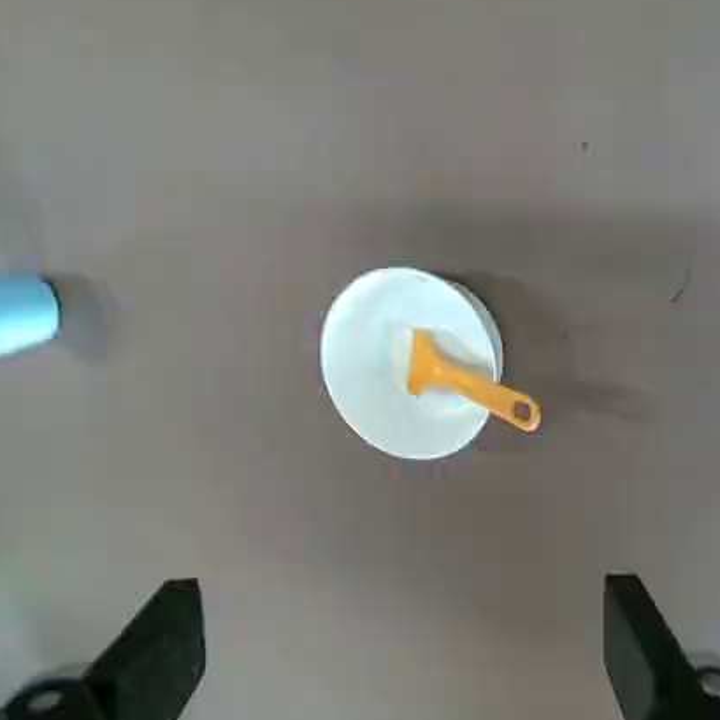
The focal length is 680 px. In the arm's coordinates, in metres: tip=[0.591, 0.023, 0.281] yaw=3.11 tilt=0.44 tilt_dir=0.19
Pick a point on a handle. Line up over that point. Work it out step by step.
Handle: pixel (508, 404)
Spot straight below the gripper: (627, 344)
Error right in the image ≈ -0.053 m
Error up in the image ≈ -0.027 m
Image right, in the arm's axes = (cos(yaw), sin(yaw)) = (cos(3.11), sin(3.11)) = (-1.000, 0.032)
Image up, in the arm's axes = (-sin(yaw), cos(yaw)) = (-0.032, -1.000)
Move = error right × image right + error up × image up = -0.053 × (-1.000, 0.032) + (-0.027) × (-0.032, -1.000) = (0.054, 0.025) m
New position = tip + move = (0.591, 0.023) + (0.054, 0.025) = (0.645, 0.048) m
Length of the move = √(0.054² + 0.025²) = 0.060 m
Lined up already (within 0.02 m)? 0.060 ≥ 0.02, so no
